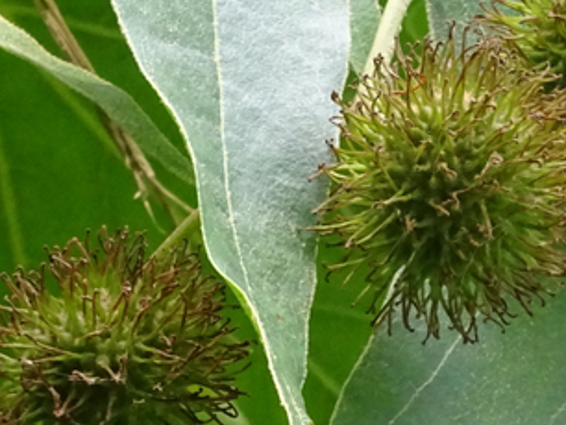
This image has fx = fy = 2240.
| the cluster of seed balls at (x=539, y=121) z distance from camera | 221 mm. |
